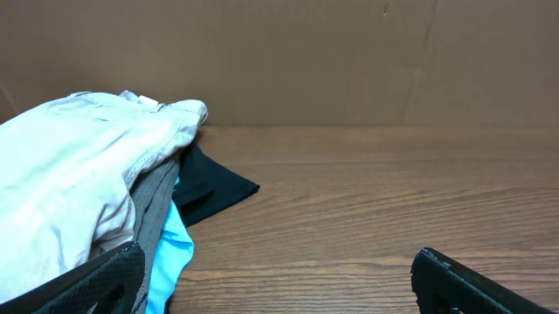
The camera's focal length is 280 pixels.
Compute the distance along the gripper's forward axis from the finger tips to the black garment at pixel (210, 188). About 10.6 inches.
For alignment with the black garment at pixel (210, 188), is a left correction of the hand required? (yes/no) yes
